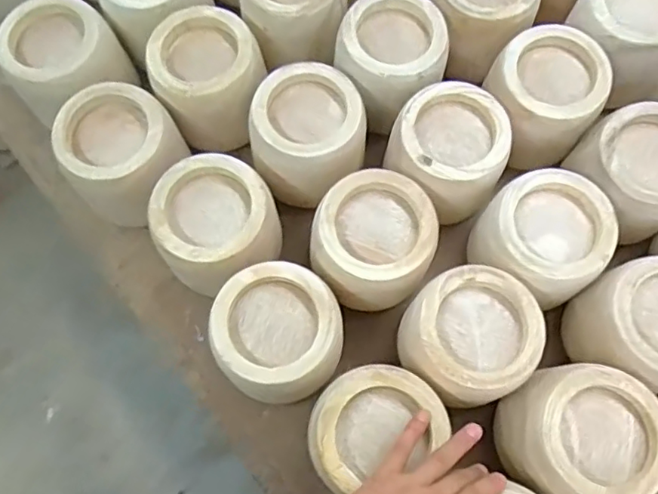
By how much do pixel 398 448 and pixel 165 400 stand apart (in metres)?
0.875

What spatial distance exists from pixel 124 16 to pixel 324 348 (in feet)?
1.477

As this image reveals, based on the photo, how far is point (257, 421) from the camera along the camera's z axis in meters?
0.658

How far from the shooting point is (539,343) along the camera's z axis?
0.548 metres

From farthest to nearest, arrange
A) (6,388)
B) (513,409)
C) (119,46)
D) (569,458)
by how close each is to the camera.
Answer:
(6,388)
(119,46)
(513,409)
(569,458)

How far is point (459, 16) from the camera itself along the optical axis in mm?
666

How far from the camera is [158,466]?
120.7 centimetres

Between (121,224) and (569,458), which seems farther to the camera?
(121,224)

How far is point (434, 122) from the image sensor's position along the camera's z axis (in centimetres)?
63.7

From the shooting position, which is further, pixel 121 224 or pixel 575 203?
pixel 121 224

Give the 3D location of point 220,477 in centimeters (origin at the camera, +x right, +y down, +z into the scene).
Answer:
(-22.8, 48.3, 121.3)

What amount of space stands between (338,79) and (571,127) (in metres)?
0.266

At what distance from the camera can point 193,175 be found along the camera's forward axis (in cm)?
60.3

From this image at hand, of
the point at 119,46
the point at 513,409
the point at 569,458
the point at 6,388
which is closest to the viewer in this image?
the point at 569,458

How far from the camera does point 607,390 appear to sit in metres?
0.546

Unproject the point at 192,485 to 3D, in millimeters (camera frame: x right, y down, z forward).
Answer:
(-283, 495, 1201)

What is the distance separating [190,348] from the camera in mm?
677

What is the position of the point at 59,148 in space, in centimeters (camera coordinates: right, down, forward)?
(-28.3, -10.3, 60.6)

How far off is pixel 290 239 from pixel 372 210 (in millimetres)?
150

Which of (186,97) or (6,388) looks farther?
(6,388)

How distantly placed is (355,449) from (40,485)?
37.80 inches

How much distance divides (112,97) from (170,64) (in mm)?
74

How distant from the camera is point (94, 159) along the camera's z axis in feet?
2.103
